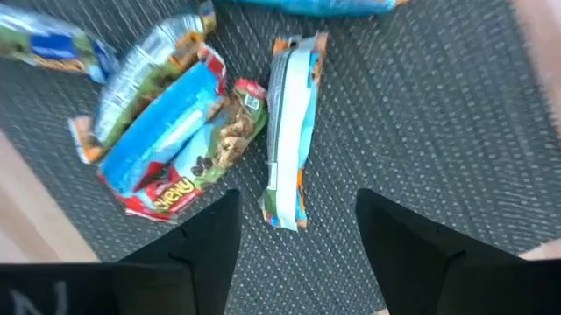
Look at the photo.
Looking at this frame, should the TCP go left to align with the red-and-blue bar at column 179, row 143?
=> Yes
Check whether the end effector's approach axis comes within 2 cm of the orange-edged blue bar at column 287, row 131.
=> Yes
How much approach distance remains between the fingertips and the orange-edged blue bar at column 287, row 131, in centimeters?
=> Around 8 cm forward.
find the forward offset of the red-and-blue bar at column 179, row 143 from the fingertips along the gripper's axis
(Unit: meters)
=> Looks like 0.09 m.
